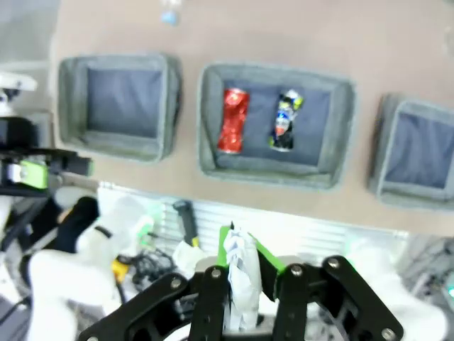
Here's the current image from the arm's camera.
Taking its longest dimension, the crushed red can measures about 0.121 m.
To grasp the crushed red can, the gripper must open about 0.041 m.
The crushed red can sits 0.467 m from the camera.
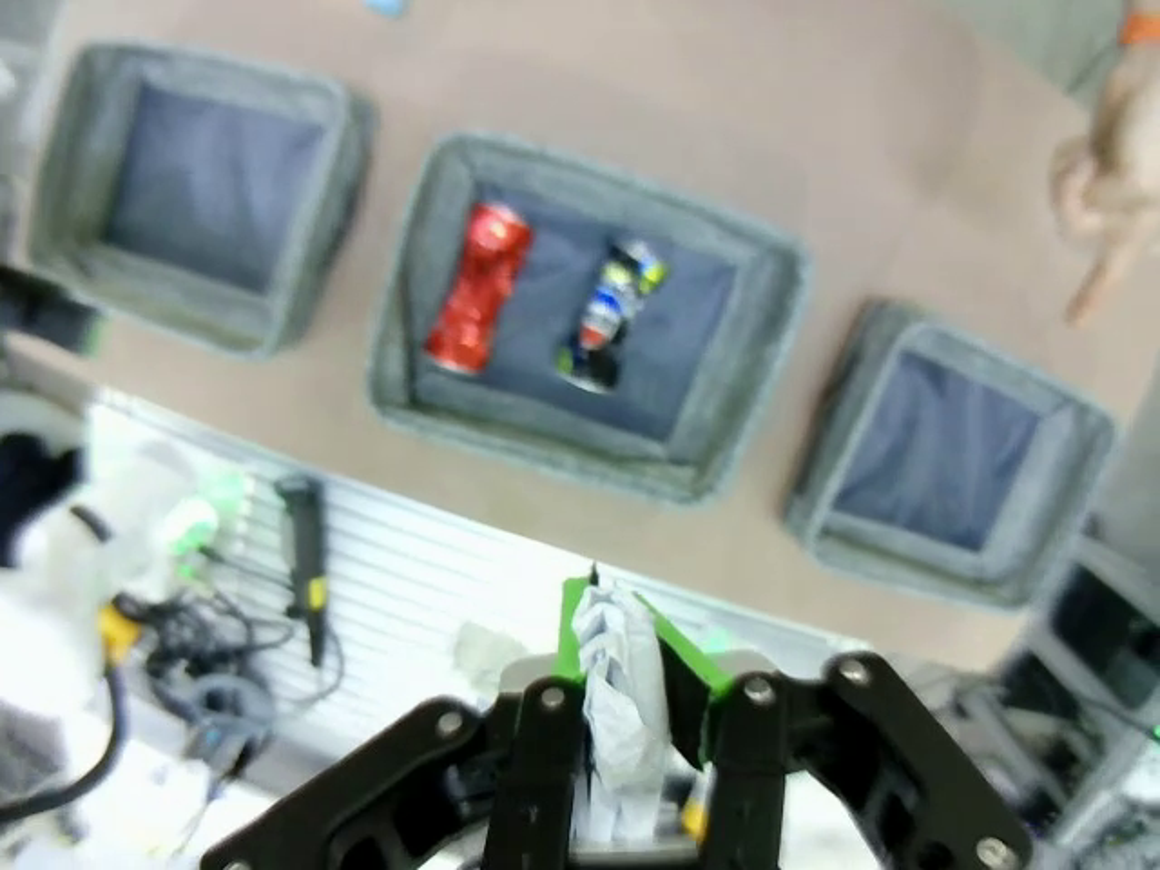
The crushed red can sits 0.457 m from the camera.
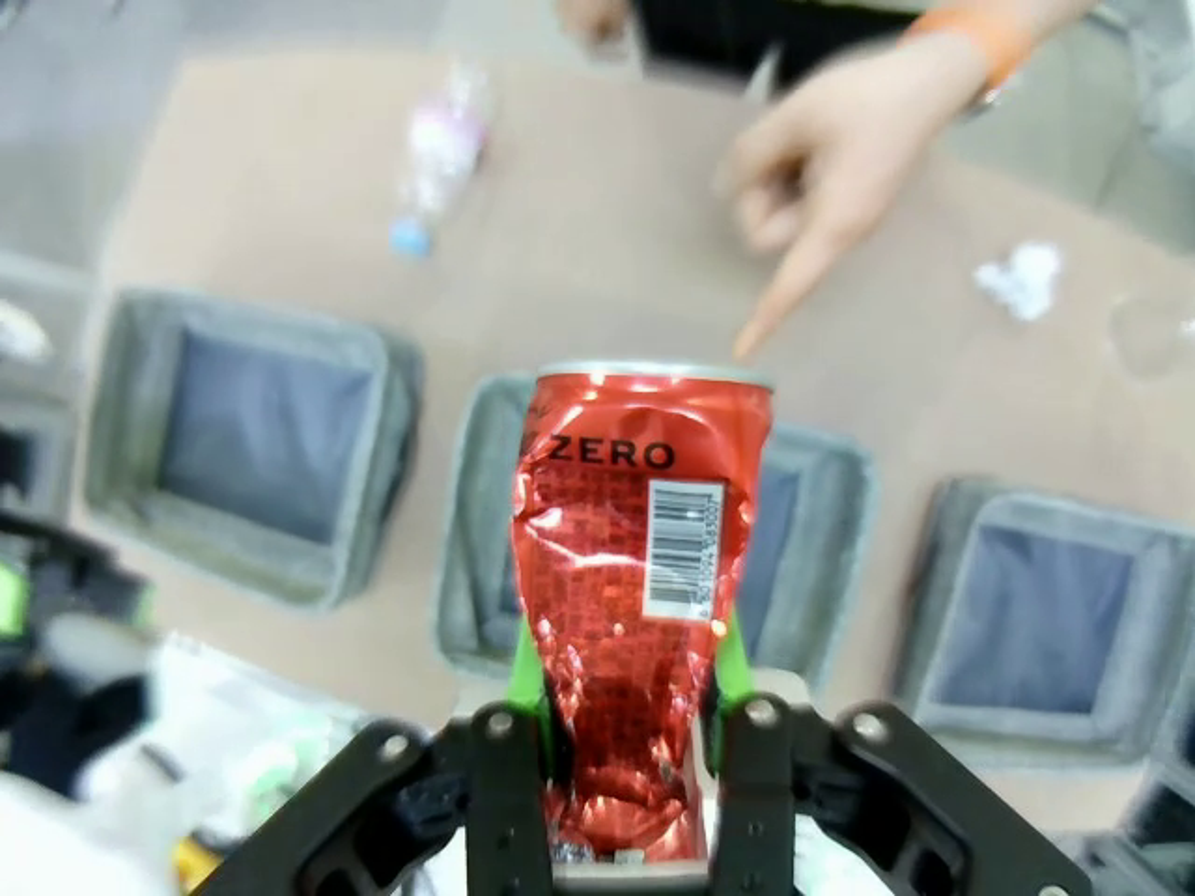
The crushed red can sits 0.113 m from the camera.
